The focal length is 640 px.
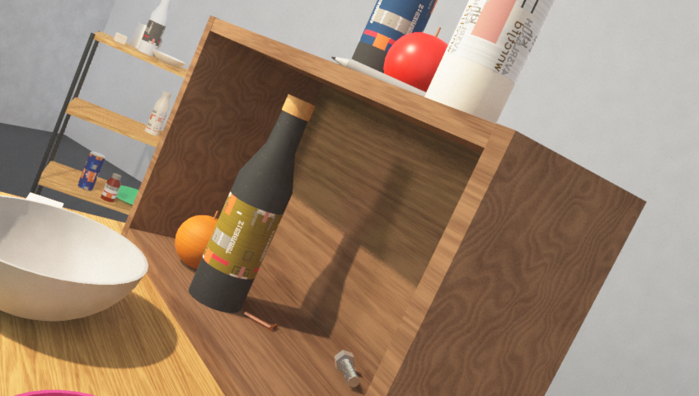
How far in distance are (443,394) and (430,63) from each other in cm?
30.0

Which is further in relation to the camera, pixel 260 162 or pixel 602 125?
pixel 602 125

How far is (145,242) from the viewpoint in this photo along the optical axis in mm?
754

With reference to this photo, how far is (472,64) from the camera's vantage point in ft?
1.552

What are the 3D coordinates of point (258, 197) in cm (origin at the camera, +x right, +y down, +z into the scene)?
(-9.1, 0.0, 63.8)

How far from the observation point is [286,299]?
2.560 ft

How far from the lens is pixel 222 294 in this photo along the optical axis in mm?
654

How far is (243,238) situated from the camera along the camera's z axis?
64.4cm

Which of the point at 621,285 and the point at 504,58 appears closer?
the point at 504,58

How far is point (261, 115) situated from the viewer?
82.1 centimetres

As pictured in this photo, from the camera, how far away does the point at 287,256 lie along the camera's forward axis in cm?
81.7

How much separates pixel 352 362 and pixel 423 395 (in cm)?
23.2

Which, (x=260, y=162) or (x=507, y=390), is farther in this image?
(x=260, y=162)

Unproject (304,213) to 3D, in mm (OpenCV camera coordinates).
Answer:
(-57, 19, 812)

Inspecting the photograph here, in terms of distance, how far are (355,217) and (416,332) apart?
347mm

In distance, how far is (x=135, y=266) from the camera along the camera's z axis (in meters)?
0.584

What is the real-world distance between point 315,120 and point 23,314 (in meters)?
0.452
